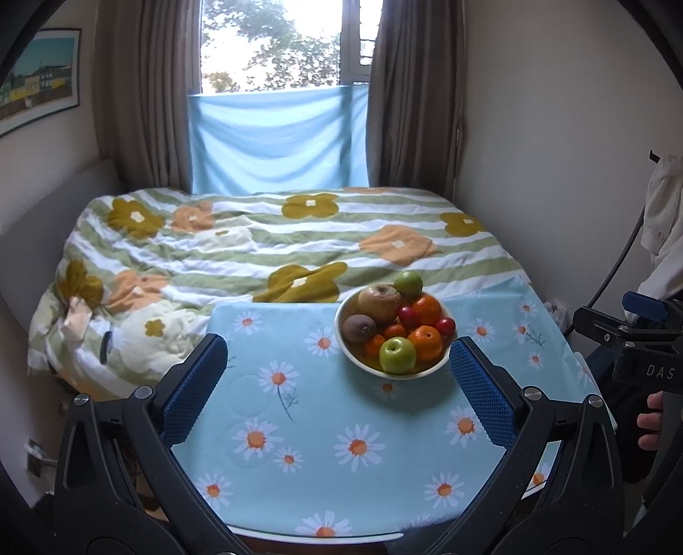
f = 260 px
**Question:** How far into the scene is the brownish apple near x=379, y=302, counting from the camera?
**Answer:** 40.3 cm

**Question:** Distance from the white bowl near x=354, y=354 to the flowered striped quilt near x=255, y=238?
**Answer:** 74.6 cm

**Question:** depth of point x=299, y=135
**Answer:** 146.3 cm

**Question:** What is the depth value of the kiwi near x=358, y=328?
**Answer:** 37.5 cm

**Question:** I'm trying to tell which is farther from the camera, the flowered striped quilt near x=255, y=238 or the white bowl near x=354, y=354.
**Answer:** the flowered striped quilt

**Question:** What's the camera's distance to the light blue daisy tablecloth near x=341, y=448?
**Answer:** 27.5 cm

